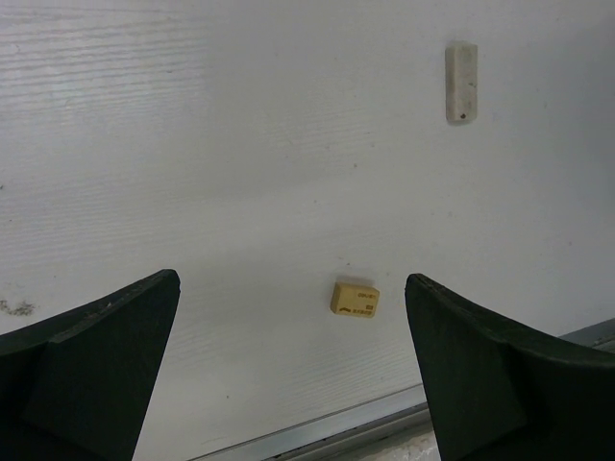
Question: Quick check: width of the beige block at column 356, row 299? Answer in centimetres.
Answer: 2.4 cm

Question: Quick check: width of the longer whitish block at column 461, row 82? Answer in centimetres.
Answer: 2.3 cm

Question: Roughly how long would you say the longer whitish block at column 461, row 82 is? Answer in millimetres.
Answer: 58 mm

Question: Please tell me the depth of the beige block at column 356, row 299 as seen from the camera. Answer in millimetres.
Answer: 278 mm

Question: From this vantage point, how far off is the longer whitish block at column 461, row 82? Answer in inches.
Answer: 10.8 in

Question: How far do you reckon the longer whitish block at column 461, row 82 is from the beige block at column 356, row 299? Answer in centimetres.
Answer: 17.9 cm

